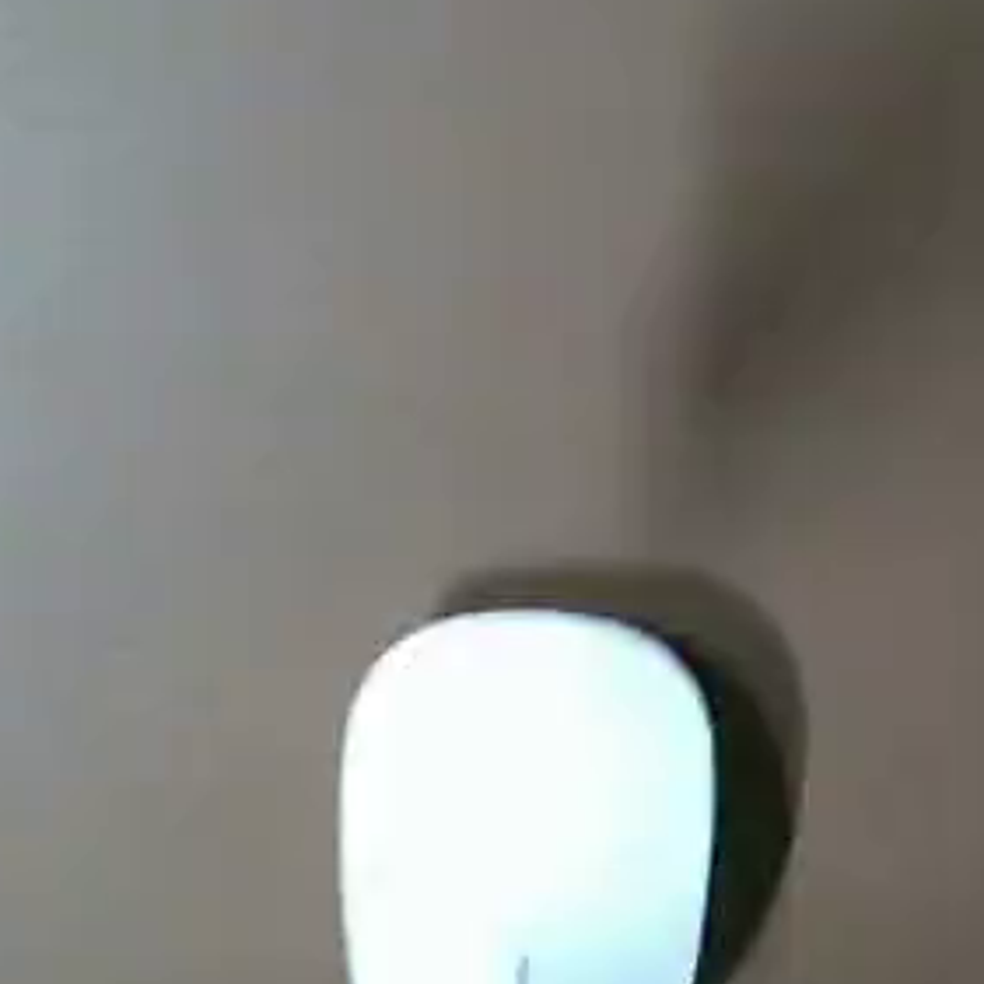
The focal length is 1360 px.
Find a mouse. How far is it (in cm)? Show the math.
Pixel: (530, 786)
Opposite edges: (341, 849), (712, 849)
Apparent size = 712 - 341 = 371 px
Physical size: about 5.9 cm
Distance = focal length * physical size / apparent size = 1360 * 5.9 / 371 = 21.6 cm
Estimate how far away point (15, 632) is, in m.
0.213
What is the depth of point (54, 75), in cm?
16.5
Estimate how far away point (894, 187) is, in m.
0.170
